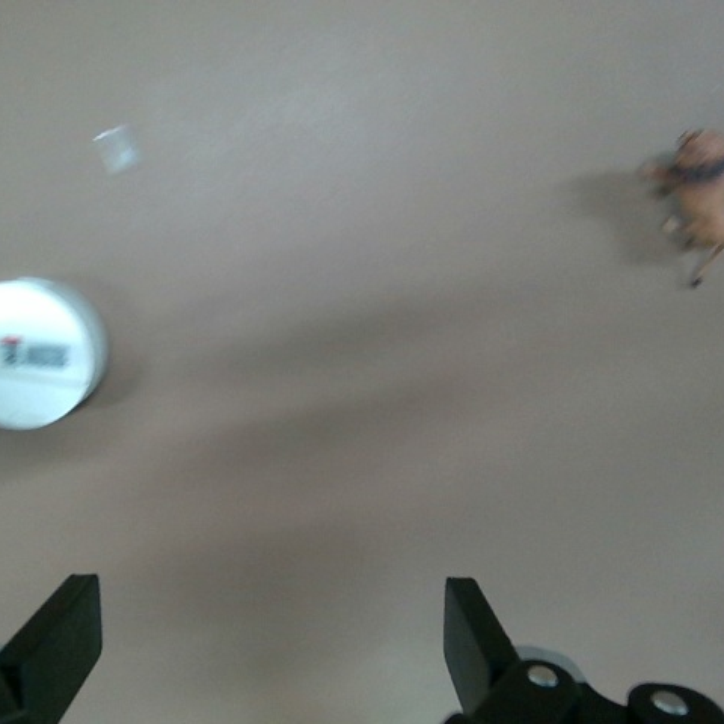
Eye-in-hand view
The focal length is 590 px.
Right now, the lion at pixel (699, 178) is 44.4 cm from the gripper tips.
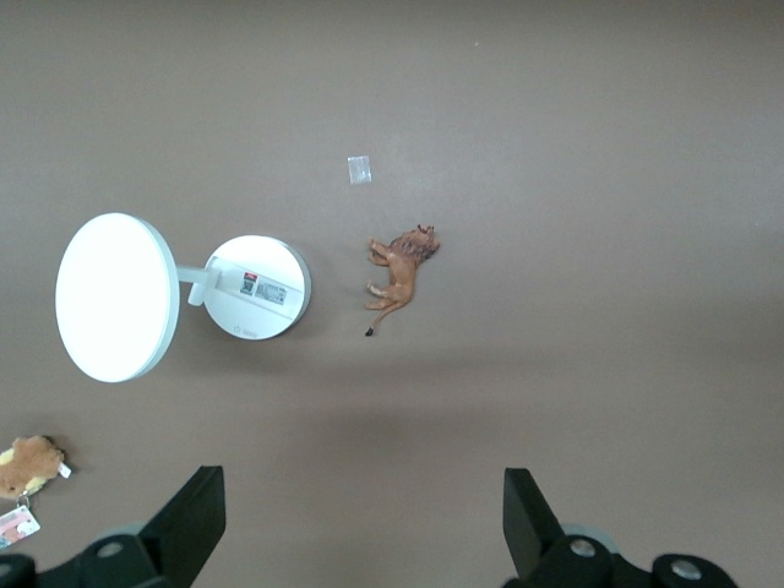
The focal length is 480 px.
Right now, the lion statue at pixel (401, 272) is 38.7 cm from the gripper tips.
